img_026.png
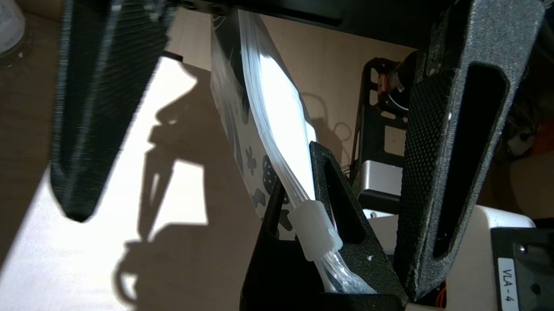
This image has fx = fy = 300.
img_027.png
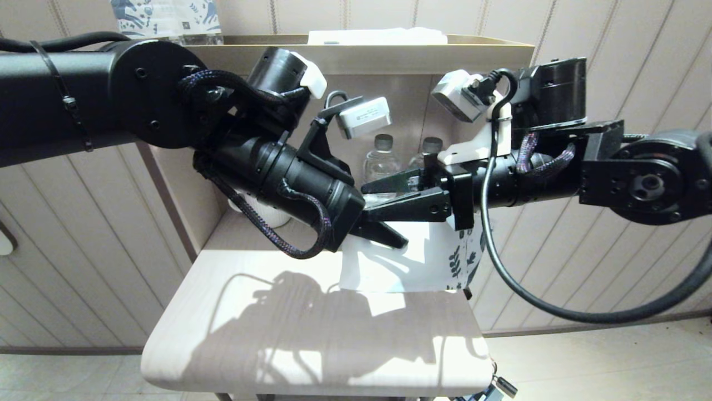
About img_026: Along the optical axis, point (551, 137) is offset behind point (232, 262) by 1.13 m.
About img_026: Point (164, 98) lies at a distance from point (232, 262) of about 0.17 m.
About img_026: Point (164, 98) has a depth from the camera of 0.29 m.
